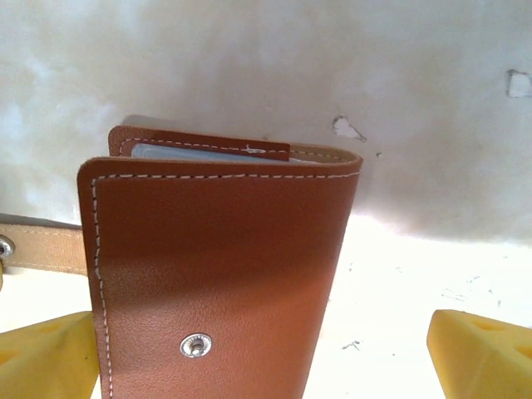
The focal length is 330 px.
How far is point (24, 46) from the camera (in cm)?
9.7
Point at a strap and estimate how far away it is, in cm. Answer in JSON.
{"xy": [41, 244], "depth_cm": 12.4}
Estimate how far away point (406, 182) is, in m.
0.109
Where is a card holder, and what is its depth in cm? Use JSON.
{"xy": [225, 275], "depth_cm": 8.2}
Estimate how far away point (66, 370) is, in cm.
7.7
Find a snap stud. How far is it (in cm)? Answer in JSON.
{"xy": [197, 344], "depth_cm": 8.9}
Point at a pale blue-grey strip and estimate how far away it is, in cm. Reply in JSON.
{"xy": [192, 151], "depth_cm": 10.2}
